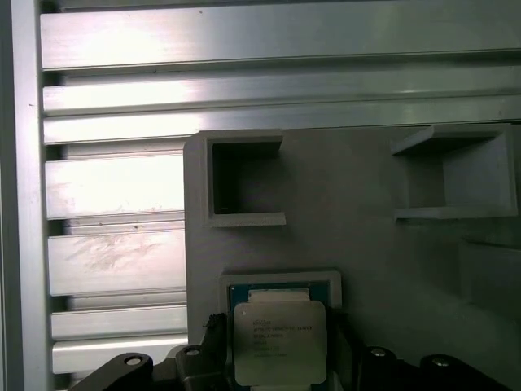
- To grasp the grey parts holder at (458, 164), what opening width is needed? Measure in cm.
= 4.7
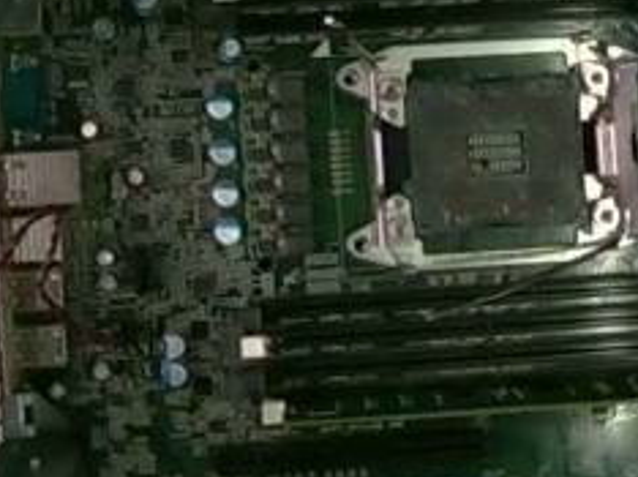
- To grasp the cpu socket, what opening width is needed? Measure in cm.
= 8.0
